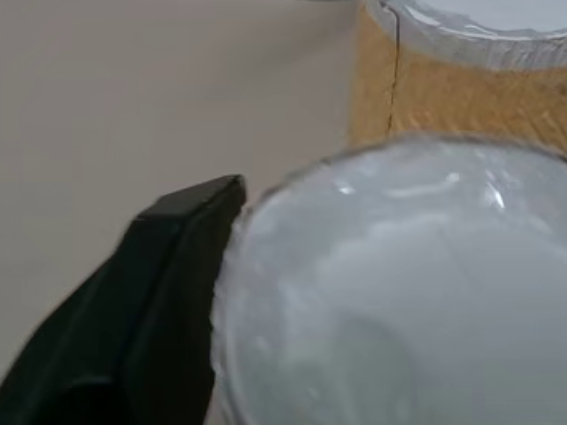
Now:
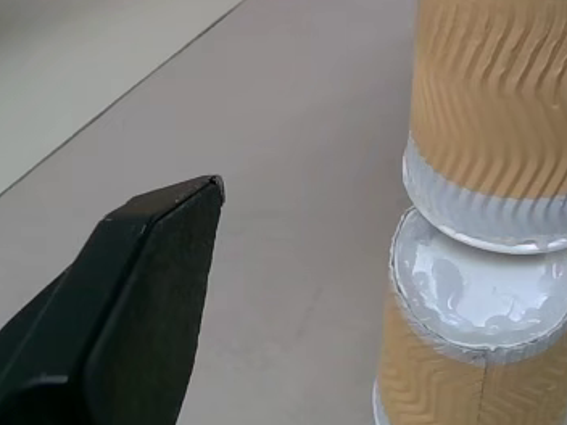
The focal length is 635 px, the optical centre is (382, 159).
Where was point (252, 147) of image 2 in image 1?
[10, 149]
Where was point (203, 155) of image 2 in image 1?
out of view
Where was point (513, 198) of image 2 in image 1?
moved
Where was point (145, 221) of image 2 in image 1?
on the gripper
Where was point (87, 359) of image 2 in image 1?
on the gripper
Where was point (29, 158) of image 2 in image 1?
out of view
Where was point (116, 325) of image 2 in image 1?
on the gripper
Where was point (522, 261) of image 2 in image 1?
moved
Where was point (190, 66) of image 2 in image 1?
out of view
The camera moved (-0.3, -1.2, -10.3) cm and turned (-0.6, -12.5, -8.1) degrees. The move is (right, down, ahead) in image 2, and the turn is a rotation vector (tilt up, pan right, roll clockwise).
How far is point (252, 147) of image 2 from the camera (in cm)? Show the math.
Match in image 1: (10, 149)
Lens distortion: small
With the camera's turn undone = (10, 149) rotated by (0.6, 12.5, 8.1) degrees = (182, 105)
Parallax in x = 182 - 252 = -70 px
Pixels from centre = 182 - 382 = -200 px
Depth = (focal length × move right - pixels from centre × move ahead) / parallax = (635 × (-0.3) - (-200) × (-10.3)) / (-70) = (-190.5 - 2060) / (-70) = -2250.5 / (-70) = 32.1 cm
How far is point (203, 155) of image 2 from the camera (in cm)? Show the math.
Match in image 1: out of view, so can't triangulate
Estimated depth ≈ 31.4 cm
